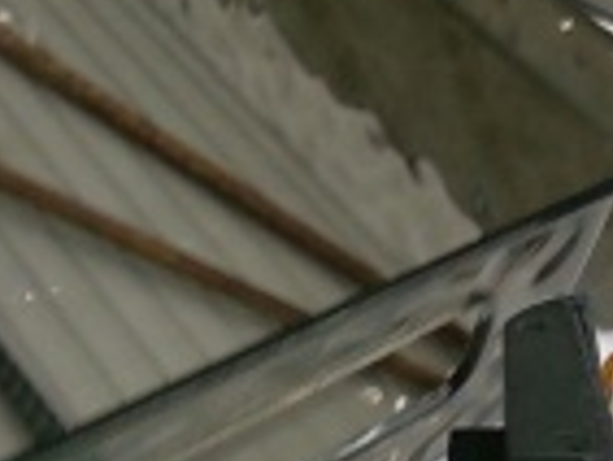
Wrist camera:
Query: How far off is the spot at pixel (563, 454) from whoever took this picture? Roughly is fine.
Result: approximately 8 centimetres
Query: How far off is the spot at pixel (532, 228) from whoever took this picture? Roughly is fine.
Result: approximately 16 centimetres
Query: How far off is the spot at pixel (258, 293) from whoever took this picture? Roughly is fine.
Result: approximately 23 centimetres
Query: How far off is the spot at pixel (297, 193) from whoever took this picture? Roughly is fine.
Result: approximately 27 centimetres
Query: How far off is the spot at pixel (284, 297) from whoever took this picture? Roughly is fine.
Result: approximately 24 centimetres
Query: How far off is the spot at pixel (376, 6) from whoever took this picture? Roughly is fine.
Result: approximately 24 centimetres
